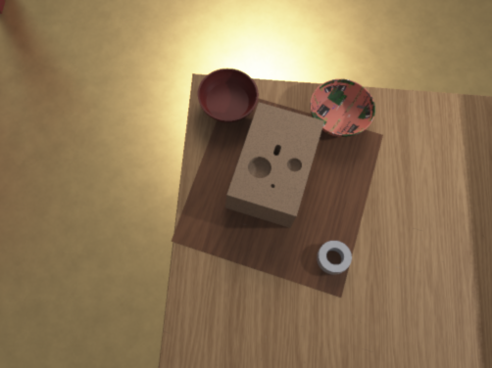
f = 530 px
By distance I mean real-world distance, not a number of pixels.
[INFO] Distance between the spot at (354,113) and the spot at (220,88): 0.275 metres
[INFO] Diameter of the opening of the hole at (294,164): 0.027 metres
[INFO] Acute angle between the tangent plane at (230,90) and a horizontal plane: 0°
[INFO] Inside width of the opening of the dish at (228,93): 0.113 metres
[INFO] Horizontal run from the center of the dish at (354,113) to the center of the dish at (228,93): 0.225 metres
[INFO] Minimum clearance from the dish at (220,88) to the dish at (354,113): 0.102 metres
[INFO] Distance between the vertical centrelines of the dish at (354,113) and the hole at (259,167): 0.222 metres
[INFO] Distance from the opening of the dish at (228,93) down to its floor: 0.029 metres
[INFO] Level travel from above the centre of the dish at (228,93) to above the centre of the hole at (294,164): 0.204 metres
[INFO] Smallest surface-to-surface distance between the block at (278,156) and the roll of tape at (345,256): 0.065 metres
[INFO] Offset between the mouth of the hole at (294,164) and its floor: 0.011 metres
